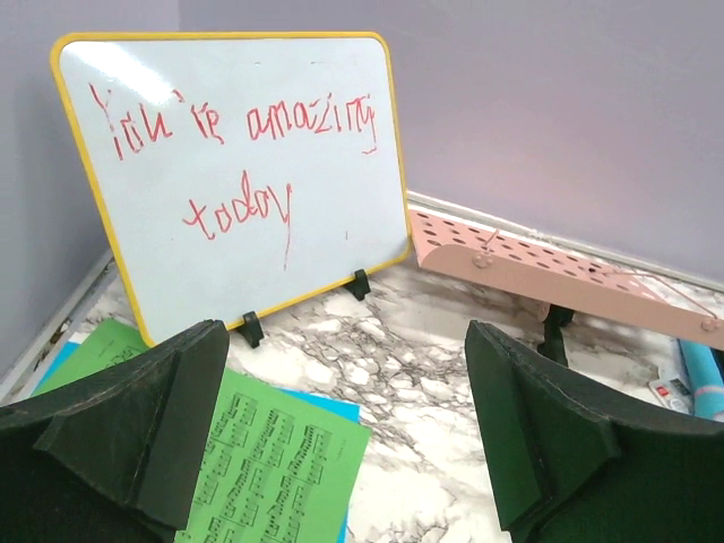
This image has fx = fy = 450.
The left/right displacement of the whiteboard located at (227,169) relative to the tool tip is 5.0 inches to the left.
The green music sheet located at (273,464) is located 11.9 inches from the end effector's fingertips.
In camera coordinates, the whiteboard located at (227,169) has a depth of 17.0 inches.
